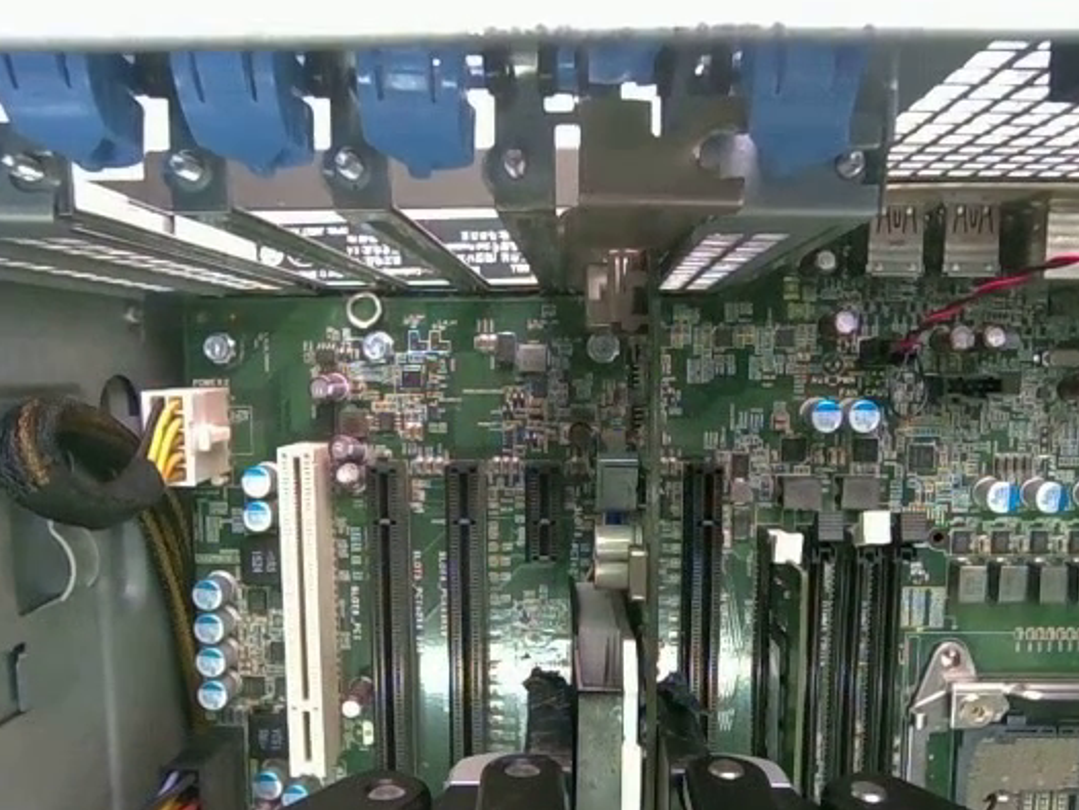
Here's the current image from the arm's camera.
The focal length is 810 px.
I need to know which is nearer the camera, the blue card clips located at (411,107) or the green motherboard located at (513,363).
the blue card clips

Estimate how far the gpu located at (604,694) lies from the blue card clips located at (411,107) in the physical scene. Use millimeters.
around 93 millimeters

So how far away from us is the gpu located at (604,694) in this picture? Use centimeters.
around 13 centimeters

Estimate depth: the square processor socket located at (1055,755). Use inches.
around 8 inches

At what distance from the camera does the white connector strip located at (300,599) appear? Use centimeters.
around 21 centimeters

